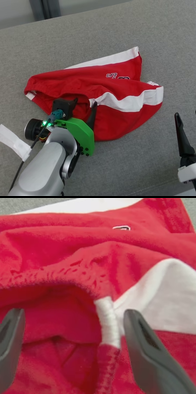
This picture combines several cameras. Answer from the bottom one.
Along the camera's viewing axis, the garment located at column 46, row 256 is 13.1 cm out.
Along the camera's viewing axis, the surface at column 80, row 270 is 10.8 cm out.
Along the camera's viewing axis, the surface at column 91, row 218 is 17.1 cm out.
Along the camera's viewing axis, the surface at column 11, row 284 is 10.4 cm out.
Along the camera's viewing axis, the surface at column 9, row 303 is 11.7 cm out.
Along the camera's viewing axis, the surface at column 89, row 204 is 22.0 cm out.
